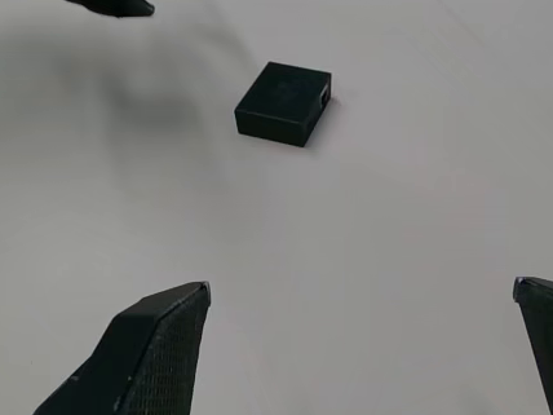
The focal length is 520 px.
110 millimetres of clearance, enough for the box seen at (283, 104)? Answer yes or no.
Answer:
yes
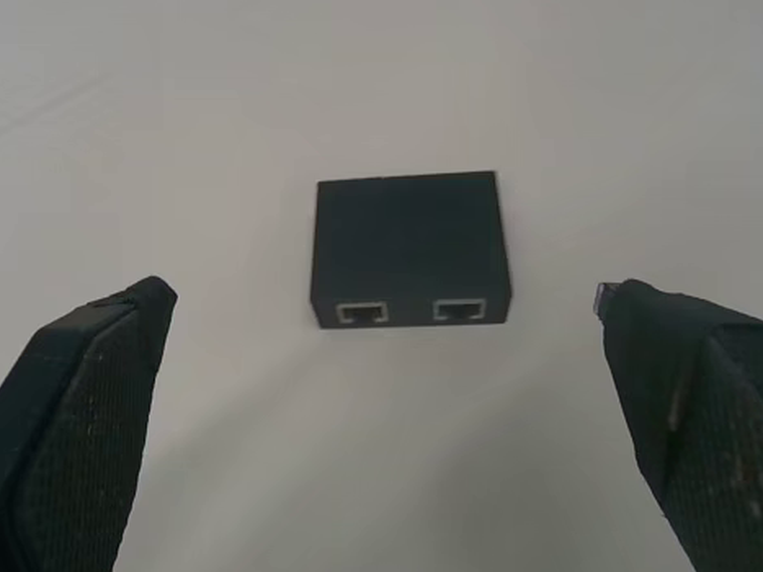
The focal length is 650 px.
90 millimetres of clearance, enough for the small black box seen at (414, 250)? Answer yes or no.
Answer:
yes
